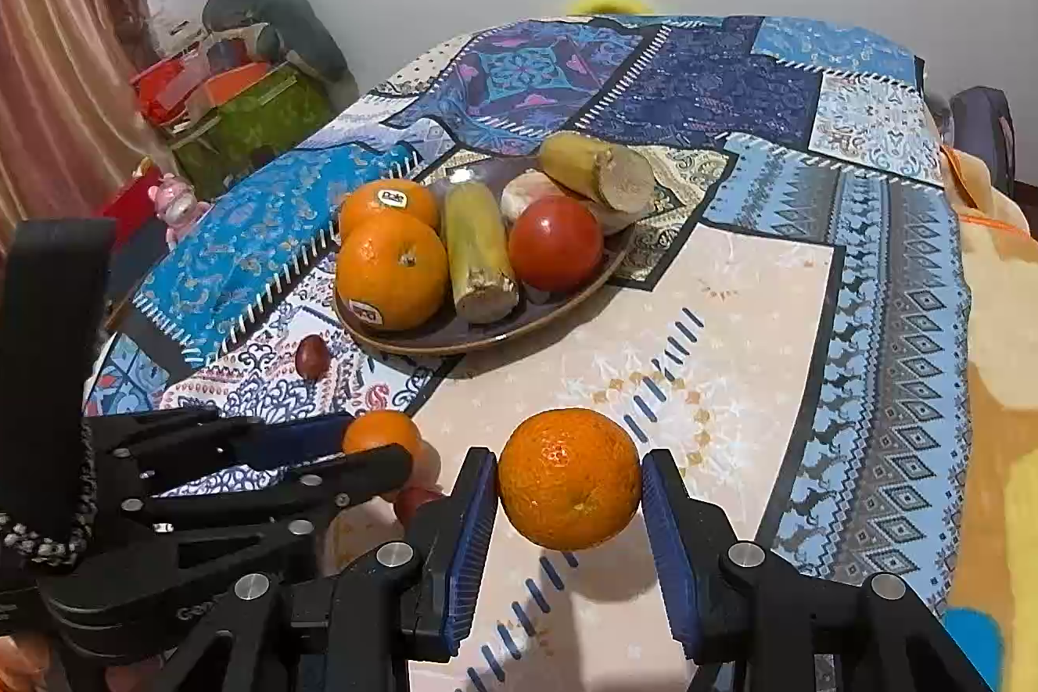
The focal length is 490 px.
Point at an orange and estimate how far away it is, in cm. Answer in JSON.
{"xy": [568, 472], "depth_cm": 11.1}
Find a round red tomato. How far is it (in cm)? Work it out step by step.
Pixel: (554, 239)
Edge pixels: (555, 196), (555, 292)
Apparent span = 292 − 196 = 96 px
Physical span ≈ 4.8 cm
Depth = focal length × physical span / apparent span = 490 × 4.8 / 96 = 24.5 cm
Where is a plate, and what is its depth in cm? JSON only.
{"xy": [398, 342], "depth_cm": 24.3}
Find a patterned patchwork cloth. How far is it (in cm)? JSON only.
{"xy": [802, 324], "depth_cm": 22.1}
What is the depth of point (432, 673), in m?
0.141
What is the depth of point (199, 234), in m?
0.347
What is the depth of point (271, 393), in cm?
24.9
